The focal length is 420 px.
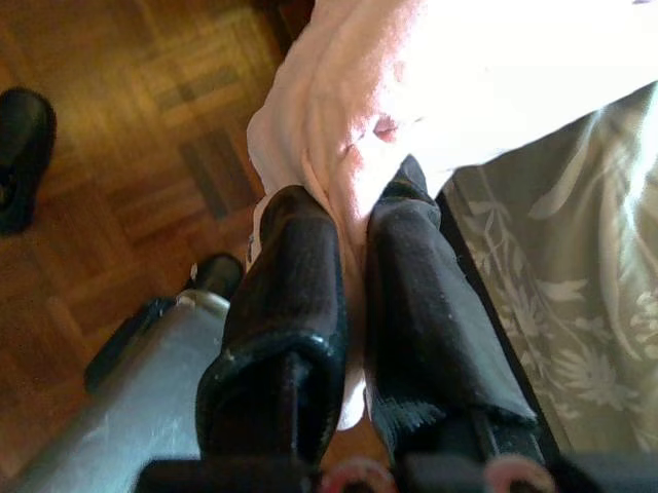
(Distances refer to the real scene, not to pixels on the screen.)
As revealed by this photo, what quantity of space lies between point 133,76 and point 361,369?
2.218 ft

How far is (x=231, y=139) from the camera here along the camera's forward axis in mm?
655

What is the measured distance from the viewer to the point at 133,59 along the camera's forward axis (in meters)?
0.607

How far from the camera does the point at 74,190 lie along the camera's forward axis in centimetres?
63.3

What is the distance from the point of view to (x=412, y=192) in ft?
0.245

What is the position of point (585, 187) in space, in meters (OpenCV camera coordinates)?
(0.212, -0.044, 0.329)

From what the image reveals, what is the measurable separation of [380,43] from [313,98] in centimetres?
1.7

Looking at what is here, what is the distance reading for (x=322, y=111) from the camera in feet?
0.255

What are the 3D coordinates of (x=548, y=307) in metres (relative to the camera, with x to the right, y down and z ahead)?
(0.244, 0.072, 0.443)

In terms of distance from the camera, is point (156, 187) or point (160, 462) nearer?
point (160, 462)

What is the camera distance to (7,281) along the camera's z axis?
0.643 m

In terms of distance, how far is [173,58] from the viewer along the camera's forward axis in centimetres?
61.8

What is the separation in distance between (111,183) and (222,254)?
7.98 inches

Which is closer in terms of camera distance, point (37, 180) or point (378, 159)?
point (378, 159)

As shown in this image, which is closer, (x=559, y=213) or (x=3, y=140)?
(x=559, y=213)

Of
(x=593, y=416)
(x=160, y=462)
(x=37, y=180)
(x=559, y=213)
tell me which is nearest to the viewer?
(x=160, y=462)

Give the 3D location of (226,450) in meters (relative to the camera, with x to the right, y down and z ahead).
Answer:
(-0.015, 0.032, 0.063)

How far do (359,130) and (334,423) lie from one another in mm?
50

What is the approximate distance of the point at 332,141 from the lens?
0.245 ft

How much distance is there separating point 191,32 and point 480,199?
19.20 inches

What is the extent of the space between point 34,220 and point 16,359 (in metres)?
0.232

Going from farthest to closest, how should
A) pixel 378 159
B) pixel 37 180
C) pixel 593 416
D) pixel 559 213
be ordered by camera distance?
pixel 37 180 → pixel 593 416 → pixel 559 213 → pixel 378 159

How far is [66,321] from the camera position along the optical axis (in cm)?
66.5
